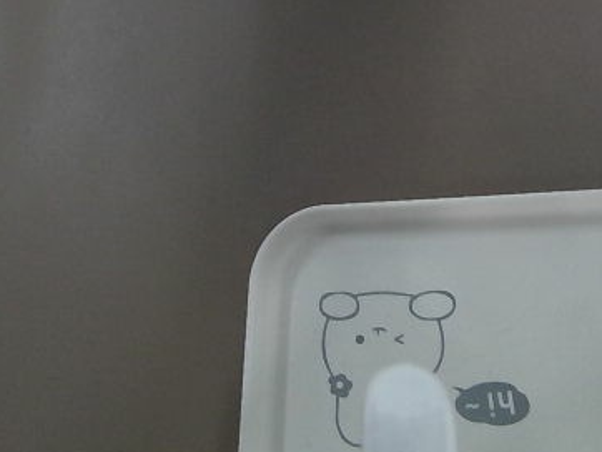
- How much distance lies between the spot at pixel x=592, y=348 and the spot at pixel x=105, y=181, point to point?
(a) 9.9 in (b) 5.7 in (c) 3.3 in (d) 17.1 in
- a
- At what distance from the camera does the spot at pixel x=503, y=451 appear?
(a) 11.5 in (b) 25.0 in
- a
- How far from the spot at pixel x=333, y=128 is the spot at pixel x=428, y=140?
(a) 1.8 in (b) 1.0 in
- a
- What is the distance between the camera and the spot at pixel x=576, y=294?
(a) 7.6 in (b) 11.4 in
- b
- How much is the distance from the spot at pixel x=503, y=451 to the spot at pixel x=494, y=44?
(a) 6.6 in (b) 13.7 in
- a
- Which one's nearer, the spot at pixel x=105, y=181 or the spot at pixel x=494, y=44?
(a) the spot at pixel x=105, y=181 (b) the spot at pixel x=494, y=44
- b
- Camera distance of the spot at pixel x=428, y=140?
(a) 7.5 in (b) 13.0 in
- b
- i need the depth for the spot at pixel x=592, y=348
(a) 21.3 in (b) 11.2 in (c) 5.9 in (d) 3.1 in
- b
